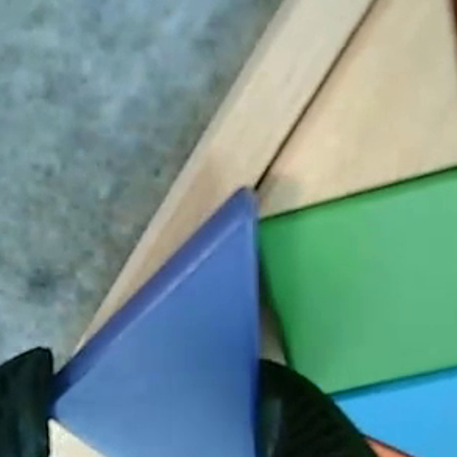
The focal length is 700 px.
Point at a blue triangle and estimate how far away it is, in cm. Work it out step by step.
Location: (158, 393)
Edges: (61, 372), (257, 371)
Span in pixels = √((257 − 61)² + (372 − 371)²) = 196 px
Real span ≈ 3.2 cm
Depth = focal length × real span ÷ span in pixels = 700 × 3.2 ÷ 196 = 11.4 cm
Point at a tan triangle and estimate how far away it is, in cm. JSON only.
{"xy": [387, 120], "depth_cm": 10.2}
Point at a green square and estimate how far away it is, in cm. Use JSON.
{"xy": [382, 284], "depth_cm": 11.3}
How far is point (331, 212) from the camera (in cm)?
10.8
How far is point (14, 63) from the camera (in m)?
0.107
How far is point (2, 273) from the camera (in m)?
0.123
